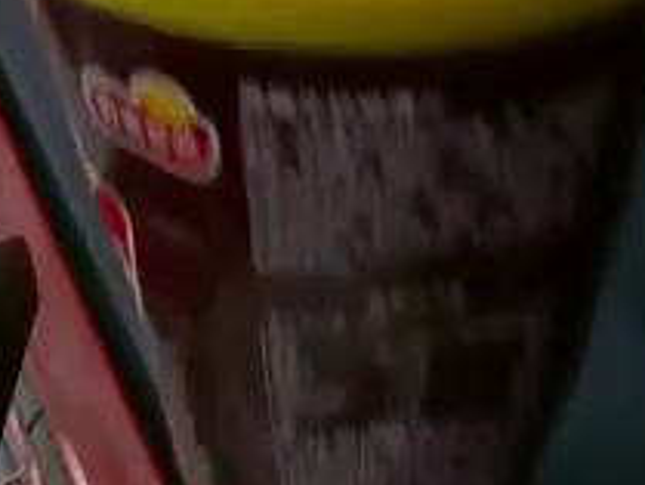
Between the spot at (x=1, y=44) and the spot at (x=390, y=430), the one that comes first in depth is the spot at (x=390, y=430).
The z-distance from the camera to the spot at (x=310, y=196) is 3 inches.
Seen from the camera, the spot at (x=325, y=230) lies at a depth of 3 inches.
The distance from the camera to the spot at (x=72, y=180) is 13 inches.
